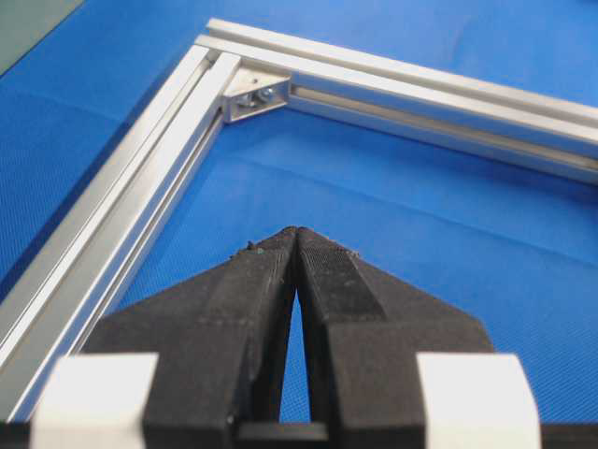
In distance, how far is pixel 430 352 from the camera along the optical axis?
7.1 cm

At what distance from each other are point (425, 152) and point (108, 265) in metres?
0.179

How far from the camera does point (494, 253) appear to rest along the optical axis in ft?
0.925

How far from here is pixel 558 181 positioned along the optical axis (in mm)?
316

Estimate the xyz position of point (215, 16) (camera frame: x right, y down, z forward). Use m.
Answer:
(-0.048, -0.136, 0.395)

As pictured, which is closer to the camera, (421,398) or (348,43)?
(421,398)

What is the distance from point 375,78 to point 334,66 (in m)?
0.023

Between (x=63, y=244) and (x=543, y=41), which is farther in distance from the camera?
(x=543, y=41)

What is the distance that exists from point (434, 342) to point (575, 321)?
0.719 ft

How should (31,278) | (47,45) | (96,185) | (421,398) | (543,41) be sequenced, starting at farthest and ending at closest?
(543,41) → (47,45) → (96,185) → (31,278) → (421,398)

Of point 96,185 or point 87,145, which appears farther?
point 87,145

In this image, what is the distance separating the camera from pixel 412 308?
0.276 ft

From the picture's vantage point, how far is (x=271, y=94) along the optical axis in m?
0.324

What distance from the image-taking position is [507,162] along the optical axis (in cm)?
32.1

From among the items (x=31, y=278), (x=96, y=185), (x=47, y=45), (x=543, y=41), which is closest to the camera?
(x=31, y=278)

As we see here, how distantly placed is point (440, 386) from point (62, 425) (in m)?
0.042

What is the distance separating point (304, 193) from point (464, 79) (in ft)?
0.359

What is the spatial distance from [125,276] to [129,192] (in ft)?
0.122

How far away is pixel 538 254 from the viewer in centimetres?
28.3

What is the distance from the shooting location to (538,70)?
38.0 centimetres

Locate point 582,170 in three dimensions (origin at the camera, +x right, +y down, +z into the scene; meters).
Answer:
(0.154, -0.026, 0.309)

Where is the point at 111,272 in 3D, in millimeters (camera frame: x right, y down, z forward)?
(-71, 21, 238)

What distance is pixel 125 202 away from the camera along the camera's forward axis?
25.6 centimetres
